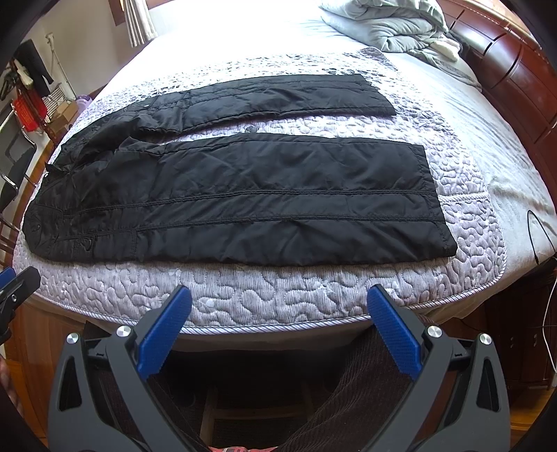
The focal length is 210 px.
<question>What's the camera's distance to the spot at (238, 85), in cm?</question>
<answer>41.2 cm or so.</answer>
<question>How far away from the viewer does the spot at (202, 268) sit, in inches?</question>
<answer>The depth is 9.7 in.</answer>
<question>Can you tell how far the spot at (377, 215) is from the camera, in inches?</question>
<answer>About 10.1 in from the camera.</answer>
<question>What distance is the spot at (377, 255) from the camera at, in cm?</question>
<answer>23.5 cm from the camera.</answer>
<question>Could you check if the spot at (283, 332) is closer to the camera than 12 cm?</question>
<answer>Nope.</answer>
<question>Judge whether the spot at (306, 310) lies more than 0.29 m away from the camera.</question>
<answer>Nope.</answer>
